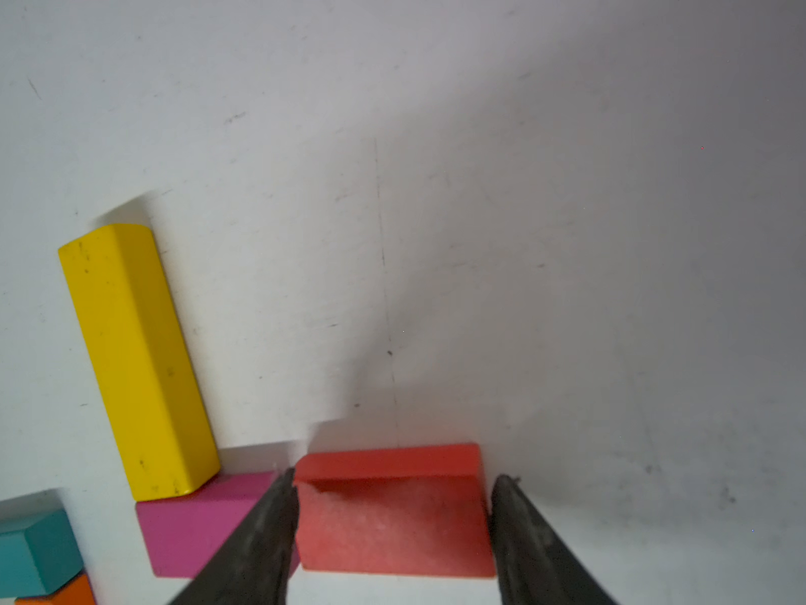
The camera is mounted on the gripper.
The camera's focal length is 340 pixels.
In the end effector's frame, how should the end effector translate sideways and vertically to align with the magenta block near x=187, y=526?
You'd move 74 millimeters left and 32 millimeters down.

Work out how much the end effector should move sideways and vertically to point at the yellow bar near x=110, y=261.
Roughly 97 millimeters left and 48 millimeters up.

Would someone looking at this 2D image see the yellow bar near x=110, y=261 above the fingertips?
Yes.

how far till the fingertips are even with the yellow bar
About 45 millimeters.

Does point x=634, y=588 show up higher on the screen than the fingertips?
No.

